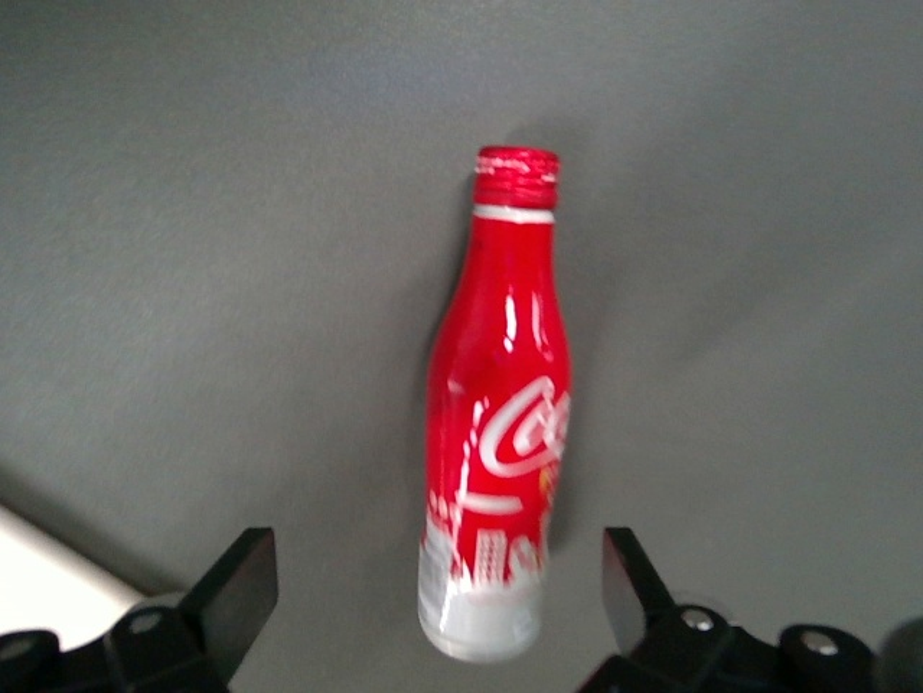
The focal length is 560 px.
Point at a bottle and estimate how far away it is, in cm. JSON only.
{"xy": [498, 389], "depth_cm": 17.8}
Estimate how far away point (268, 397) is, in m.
0.221
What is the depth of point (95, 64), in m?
0.180
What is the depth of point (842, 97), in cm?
21.1
